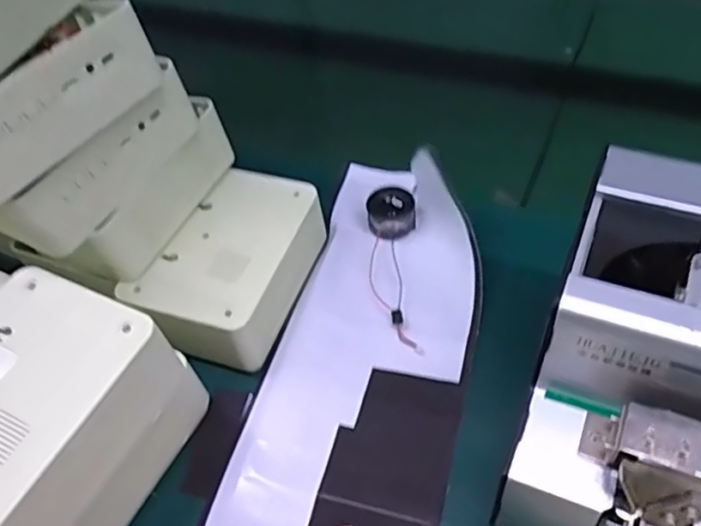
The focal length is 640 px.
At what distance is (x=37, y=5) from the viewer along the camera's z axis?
0.39m

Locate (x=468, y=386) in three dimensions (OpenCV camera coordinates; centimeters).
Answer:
(8.0, 8.4, 43.0)

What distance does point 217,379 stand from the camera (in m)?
0.45

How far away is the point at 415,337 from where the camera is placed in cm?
45.4

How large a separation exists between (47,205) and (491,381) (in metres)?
0.30

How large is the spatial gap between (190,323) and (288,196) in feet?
0.42

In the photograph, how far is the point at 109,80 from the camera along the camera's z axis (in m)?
0.38

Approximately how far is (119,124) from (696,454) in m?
0.36

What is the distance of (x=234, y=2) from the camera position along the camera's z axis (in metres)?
0.95

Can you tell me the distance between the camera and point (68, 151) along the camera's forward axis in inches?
14.61

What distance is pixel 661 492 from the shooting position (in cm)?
28.7

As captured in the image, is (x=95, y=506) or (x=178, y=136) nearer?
(x=95, y=506)

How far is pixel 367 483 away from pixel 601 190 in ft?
0.72

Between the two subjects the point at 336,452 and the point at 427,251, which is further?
the point at 427,251

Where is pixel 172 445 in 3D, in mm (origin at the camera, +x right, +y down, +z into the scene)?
(-112, 115, 400)

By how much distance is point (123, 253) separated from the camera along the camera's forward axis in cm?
43.1

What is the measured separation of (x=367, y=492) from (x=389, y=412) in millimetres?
56

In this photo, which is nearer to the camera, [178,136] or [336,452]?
[336,452]

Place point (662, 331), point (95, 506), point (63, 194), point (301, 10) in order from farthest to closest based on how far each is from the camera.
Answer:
point (301, 10) > point (63, 194) > point (95, 506) > point (662, 331)

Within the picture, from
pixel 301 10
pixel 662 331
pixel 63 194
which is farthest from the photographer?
pixel 301 10

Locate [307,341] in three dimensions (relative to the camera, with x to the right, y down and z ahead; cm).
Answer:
(-3.1, 5.7, 45.6)

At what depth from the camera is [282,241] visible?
45.6 cm
